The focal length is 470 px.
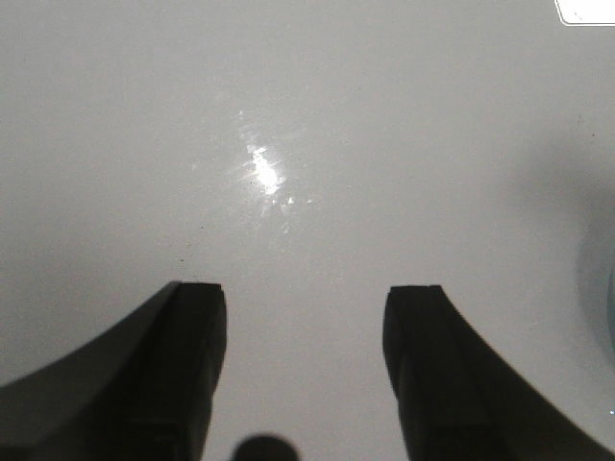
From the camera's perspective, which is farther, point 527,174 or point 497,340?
point 527,174

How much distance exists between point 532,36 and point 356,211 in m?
0.247

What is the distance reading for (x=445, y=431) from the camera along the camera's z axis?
0.073 metres

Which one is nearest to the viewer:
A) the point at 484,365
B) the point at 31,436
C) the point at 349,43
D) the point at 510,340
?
the point at 31,436

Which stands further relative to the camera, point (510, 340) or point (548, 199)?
point (548, 199)

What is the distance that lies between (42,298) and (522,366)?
1.103 ft

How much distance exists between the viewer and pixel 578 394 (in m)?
0.311

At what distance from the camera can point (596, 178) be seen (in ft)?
1.241

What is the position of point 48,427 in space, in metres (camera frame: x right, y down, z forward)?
(-0.035, 0.029, 0.063)

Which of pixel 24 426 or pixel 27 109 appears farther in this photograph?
pixel 27 109

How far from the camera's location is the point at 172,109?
0.408 metres

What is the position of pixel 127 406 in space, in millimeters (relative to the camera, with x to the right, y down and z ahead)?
(-29, 32, 77)

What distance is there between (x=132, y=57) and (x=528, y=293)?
38.7 cm

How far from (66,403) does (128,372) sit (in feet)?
0.040

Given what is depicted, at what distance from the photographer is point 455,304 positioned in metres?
0.336

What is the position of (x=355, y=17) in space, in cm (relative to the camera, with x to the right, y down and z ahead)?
(4.5, -18.3, 45.2)

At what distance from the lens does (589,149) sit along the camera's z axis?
1.278ft

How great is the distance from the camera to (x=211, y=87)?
0.417 meters

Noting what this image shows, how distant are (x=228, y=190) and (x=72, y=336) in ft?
0.492

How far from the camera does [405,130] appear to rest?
0.398m

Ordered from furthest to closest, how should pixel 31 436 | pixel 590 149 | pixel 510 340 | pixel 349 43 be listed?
1. pixel 349 43
2. pixel 590 149
3. pixel 510 340
4. pixel 31 436

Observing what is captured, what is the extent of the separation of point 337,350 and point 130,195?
0.200 meters

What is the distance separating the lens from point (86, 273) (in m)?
0.347
